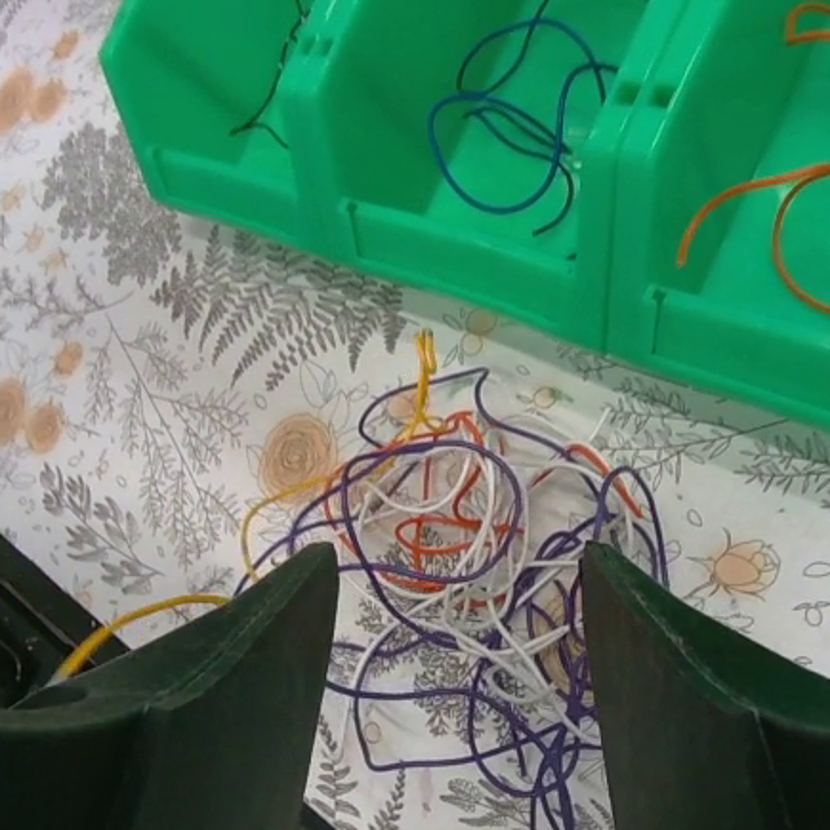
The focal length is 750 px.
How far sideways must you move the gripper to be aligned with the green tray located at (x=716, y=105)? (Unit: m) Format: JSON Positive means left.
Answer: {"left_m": -0.070}
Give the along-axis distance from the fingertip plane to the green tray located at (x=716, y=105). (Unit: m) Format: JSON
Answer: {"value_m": 0.125}
